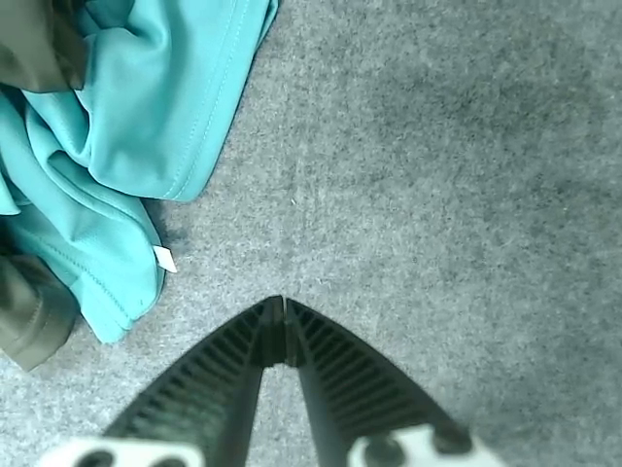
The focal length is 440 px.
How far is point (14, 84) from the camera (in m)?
0.164
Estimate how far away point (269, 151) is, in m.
0.220
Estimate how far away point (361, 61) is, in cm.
20.8
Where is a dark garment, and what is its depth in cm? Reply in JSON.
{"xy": [28, 321], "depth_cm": 21.5}
